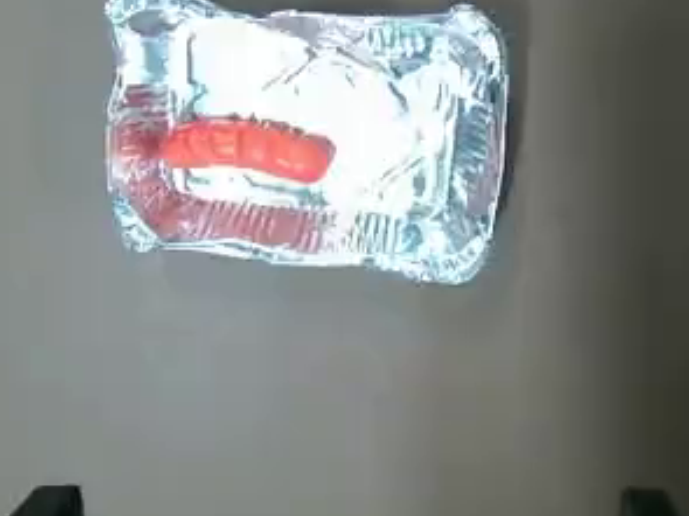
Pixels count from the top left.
distance from the wrinkled aluminum foil pan at (437, 162) to the red-orange sausages at (248, 150): 11 cm
camera depth of the red-orange sausages at (248, 150): 54 cm
the wrinkled aluminum foil pan at (437, 162) distance from lens: 54 cm
depth reading for pixel (255, 10): 54 cm
